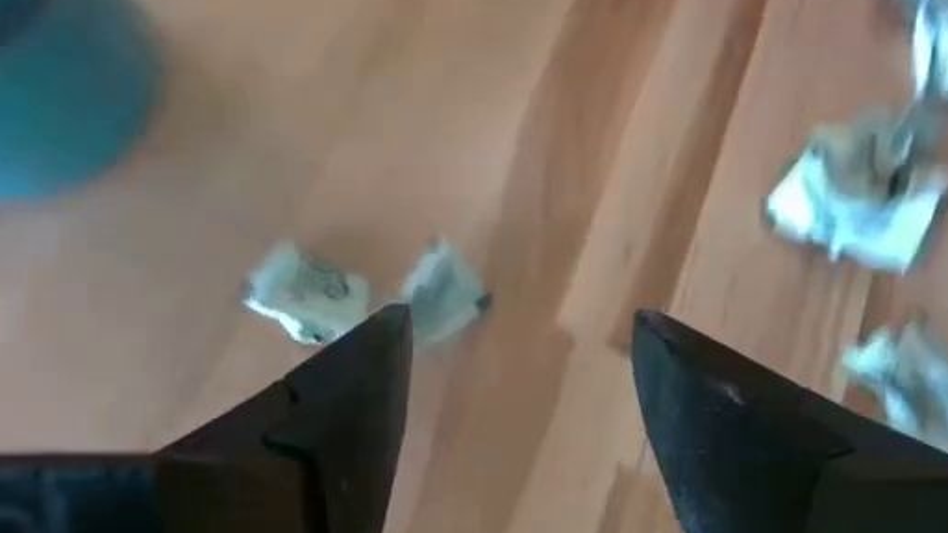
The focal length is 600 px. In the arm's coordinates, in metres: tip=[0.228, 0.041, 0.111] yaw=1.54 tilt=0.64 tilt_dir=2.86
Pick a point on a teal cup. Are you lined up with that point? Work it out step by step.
Teal cup: pixel (17, 47)
Spot straight below the gripper: (445, 372)
Gap right in the picture ≈ -0.112 m
Gap up in the picture ≈ 0.068 m
Picture right, in the arm's axes = (cos(yaw), sin(yaw)) = (cos(1.54), sin(1.54)) = (0.031, 1.000)
Picture up, in the arm's axes = (-sin(yaw), cos(yaw)) = (-1.000, 0.031)
Move = gap right · picture right + gap up · picture up = -0.112 · (0.031, 1.000) + 0.068 · (-1.000, 0.031) = (-0.071, -0.110) m
New position = tip + move = (0.228, 0.041) + (-0.071, -0.110) = (0.157, -0.069) m
Distance to move = √((-0.071)² + (-0.110)²) = 0.131 m
Lined up (within 0.02 m)? 0.131 ≥ 0.02, so no
